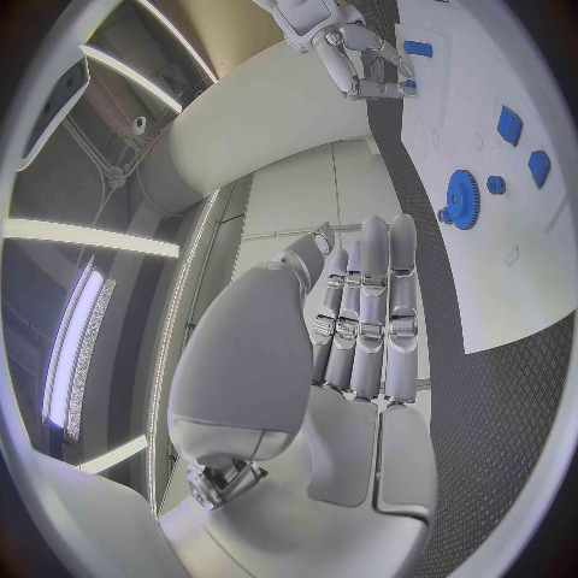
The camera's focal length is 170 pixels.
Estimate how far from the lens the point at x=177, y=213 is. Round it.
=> The camera is 169 cm from the point at x=177, y=213.
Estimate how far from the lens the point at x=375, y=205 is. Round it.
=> The camera is 112 cm from the point at x=375, y=205.
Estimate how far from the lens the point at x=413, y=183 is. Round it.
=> The camera is 27 cm from the point at x=413, y=183.
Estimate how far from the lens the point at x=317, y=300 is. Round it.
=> The camera is 95 cm from the point at x=317, y=300.
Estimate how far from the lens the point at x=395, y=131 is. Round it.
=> The camera is 29 cm from the point at x=395, y=131.
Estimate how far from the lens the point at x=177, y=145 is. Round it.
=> The camera is 104 cm from the point at x=177, y=145.
